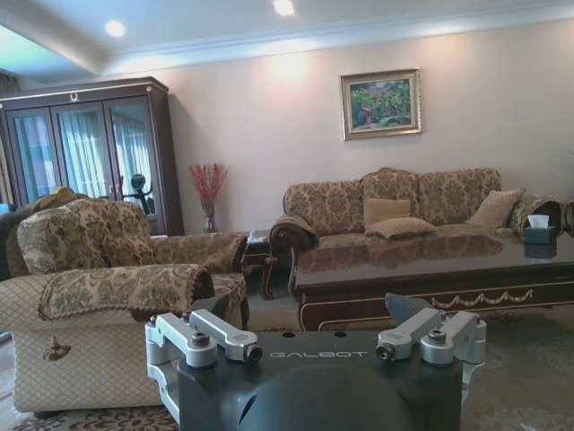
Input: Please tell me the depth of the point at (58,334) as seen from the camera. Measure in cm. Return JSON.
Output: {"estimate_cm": 151.3}
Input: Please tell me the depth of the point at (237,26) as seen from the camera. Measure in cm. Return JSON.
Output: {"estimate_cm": 347.0}
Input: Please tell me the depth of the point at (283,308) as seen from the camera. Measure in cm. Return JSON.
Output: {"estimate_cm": 283.2}
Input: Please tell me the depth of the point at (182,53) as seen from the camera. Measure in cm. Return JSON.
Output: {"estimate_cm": 371.5}
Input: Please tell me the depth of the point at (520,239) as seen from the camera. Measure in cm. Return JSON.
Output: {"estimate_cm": 212.2}
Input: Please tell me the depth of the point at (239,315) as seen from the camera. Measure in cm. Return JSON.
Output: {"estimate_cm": 230.1}
